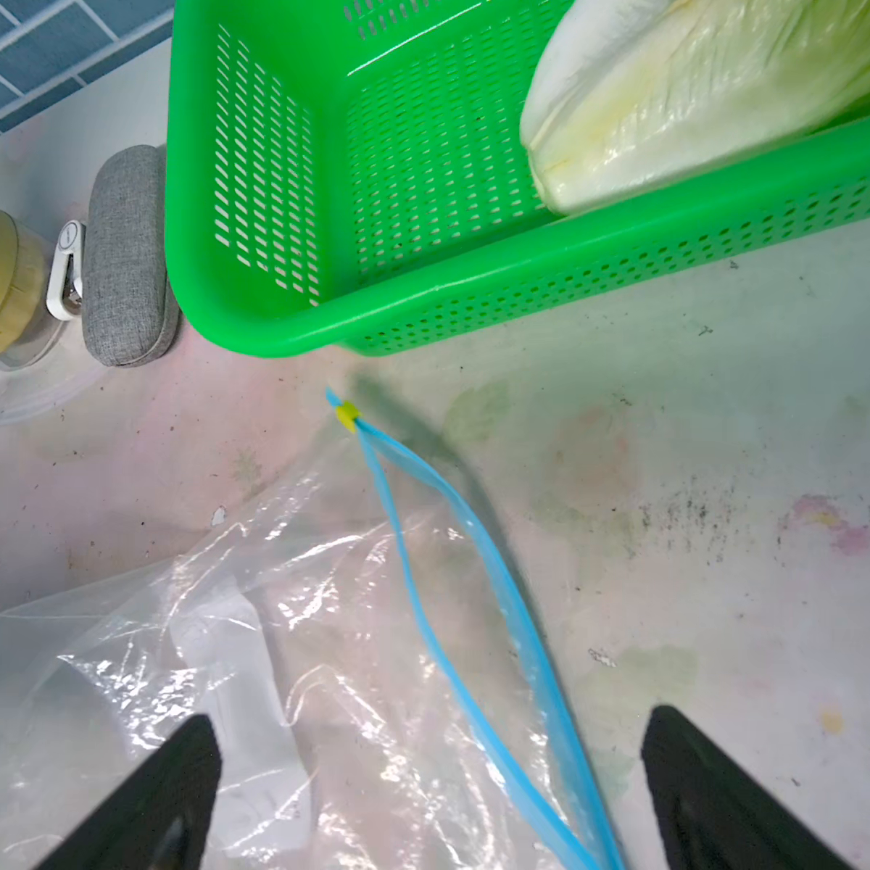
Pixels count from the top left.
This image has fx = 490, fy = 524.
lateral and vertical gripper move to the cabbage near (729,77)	9.8 cm to the right / 11.8 cm up.
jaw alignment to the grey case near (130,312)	19.7 cm to the left / 1.9 cm up.
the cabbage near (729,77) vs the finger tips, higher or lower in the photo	Higher.
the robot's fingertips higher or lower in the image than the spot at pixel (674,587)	Lower.
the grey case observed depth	32.8 cm.
